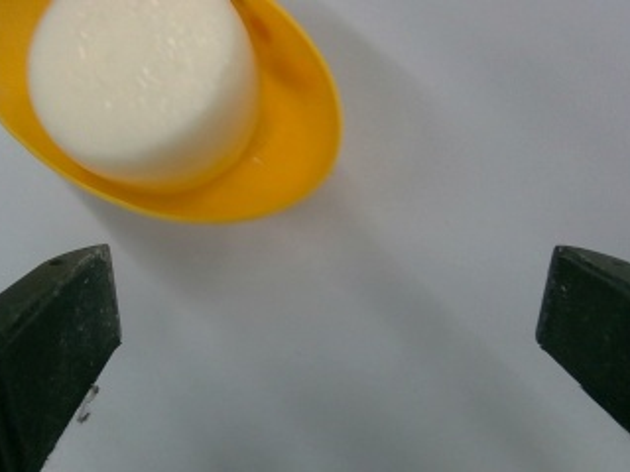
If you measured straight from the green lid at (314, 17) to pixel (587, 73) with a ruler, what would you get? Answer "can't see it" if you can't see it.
can't see it

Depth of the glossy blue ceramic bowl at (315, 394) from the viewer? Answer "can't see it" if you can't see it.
can't see it

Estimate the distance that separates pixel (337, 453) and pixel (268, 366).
Roughly 1.5 inches.

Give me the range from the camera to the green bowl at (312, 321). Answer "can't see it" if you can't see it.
can't see it

